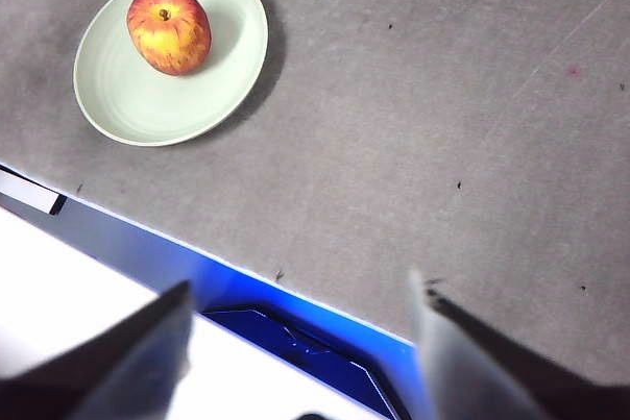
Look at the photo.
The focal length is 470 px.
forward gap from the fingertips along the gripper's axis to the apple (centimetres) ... 32.0
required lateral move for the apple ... left
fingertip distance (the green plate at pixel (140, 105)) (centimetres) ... 38.2
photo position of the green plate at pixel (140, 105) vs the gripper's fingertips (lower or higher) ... higher
